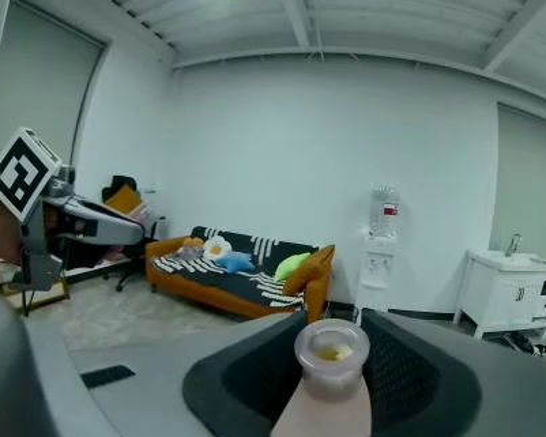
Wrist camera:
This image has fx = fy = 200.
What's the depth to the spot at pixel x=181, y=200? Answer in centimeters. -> It's about 263.3 centimeters away.
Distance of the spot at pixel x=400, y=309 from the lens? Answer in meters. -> 1.774 meters or so.
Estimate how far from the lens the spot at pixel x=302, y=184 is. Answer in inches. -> Maybe 81.0 inches.
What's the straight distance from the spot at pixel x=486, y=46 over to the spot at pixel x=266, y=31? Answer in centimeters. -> Around 245.1 centimeters, point to point.
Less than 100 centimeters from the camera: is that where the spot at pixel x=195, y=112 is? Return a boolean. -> False
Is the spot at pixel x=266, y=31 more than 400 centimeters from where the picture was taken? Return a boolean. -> False
